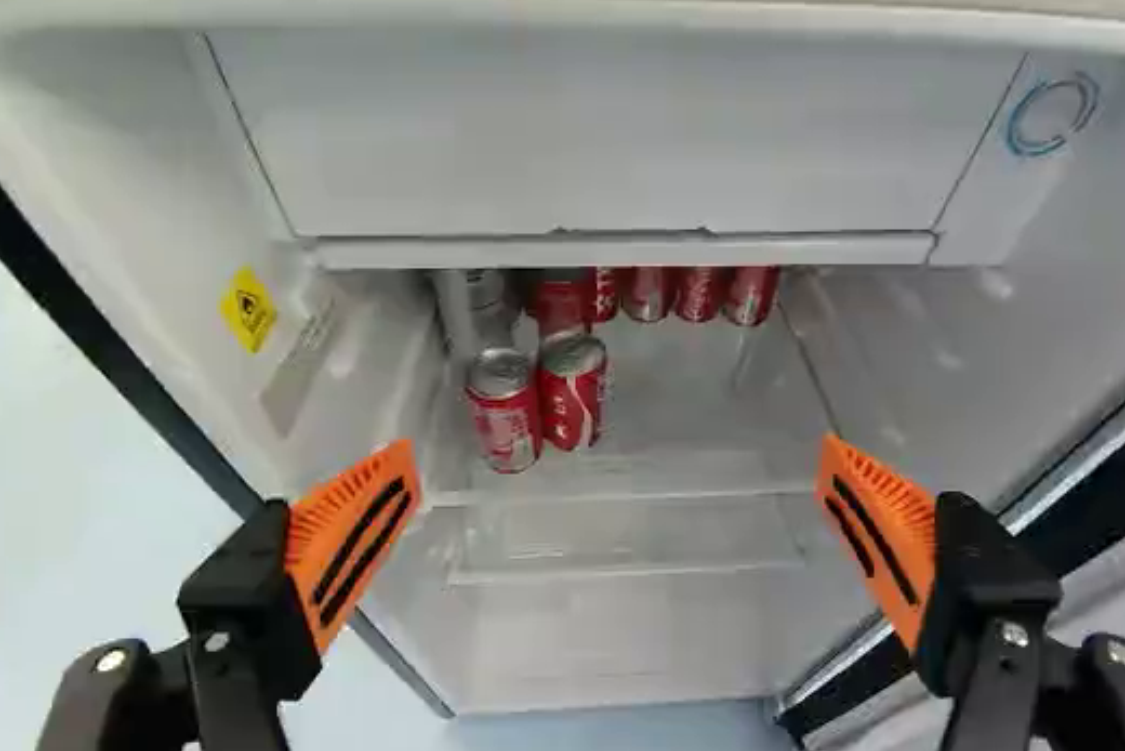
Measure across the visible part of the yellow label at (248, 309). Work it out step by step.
Actual size ~ 3.1 cm
Opposite edges: (229, 281), (267, 337)
Size in pixels = sqrt((267 - 229)**2 + (337 - 281)**2) = 68 px
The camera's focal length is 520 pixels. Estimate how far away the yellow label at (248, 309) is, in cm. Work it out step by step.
Depth = focal length * actual size / size in pixels = 520 * 3.1 / 68 = 23.7 cm
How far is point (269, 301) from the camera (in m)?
0.25
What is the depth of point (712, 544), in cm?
57.3
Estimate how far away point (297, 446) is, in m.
0.27
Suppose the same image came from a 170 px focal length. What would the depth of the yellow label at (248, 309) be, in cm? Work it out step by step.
Depth = focal length * actual size / size in pixels = 170 * 3.1 / 68 = 7.8 cm
